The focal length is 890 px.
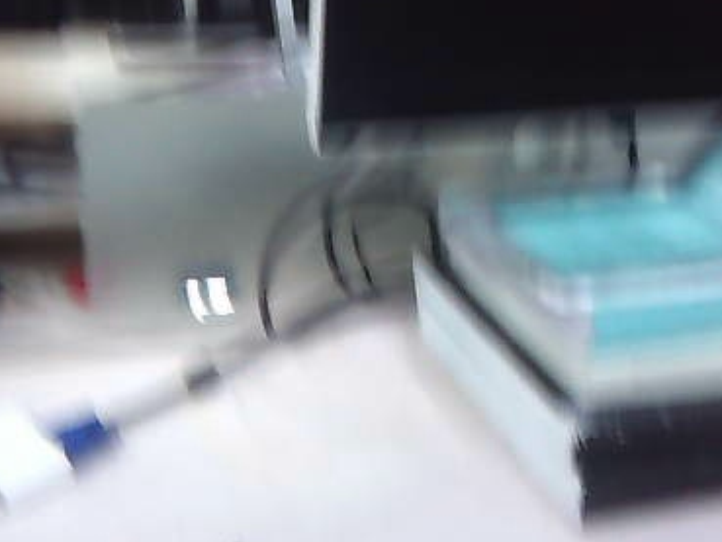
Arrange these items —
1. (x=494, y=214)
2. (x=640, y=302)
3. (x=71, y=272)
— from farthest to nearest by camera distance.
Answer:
1. (x=71, y=272)
2. (x=494, y=214)
3. (x=640, y=302)

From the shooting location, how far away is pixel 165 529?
44.3 cm

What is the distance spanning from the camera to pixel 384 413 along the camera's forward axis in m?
0.548

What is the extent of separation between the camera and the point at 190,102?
580mm

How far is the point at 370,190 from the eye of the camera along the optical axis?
25.23 inches

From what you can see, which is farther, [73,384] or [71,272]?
[71,272]

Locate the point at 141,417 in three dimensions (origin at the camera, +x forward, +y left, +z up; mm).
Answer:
(522, 130, -87)

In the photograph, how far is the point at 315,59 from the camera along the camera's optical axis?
429mm

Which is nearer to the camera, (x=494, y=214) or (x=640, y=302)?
(x=640, y=302)

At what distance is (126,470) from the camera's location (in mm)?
478

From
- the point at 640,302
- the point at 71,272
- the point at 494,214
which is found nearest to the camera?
the point at 640,302

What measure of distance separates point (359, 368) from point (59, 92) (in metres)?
0.320

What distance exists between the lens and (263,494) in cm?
47.3

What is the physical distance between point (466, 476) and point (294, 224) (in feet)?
0.744

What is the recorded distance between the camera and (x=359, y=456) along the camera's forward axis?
50.8cm

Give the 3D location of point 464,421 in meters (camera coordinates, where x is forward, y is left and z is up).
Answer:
(0.549, -0.062, -0.091)

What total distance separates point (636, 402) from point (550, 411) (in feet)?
0.156

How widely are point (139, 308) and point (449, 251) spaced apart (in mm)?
226

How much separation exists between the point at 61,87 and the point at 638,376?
473 mm

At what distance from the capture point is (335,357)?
60.3cm

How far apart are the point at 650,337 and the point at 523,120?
136 mm

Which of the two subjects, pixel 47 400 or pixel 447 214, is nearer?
pixel 47 400

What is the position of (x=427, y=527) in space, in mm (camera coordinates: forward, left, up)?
(463, -33, -130)
